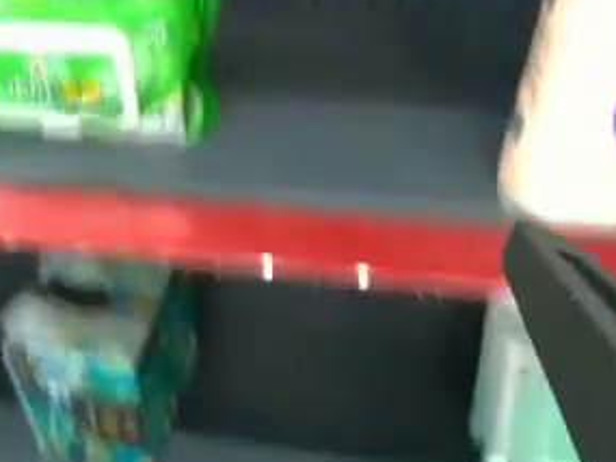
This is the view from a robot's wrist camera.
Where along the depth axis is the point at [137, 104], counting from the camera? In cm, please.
Looking through the camera, the point at [137, 104] is about 47.1 cm away.

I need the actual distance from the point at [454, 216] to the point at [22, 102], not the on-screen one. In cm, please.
The point at [22, 102] lies at a distance from the point at [454, 216] of about 29.4 cm.

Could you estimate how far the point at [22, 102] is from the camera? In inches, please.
The estimated depth of the point at [22, 102] from the camera is 18.5 in.

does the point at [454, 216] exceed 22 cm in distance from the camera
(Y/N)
Y

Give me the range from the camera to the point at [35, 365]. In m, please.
The z-distance from the camera to the point at [35, 365] is 0.611 m.

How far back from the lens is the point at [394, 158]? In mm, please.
Measured from the camera, the point at [394, 158] is 492 mm away.

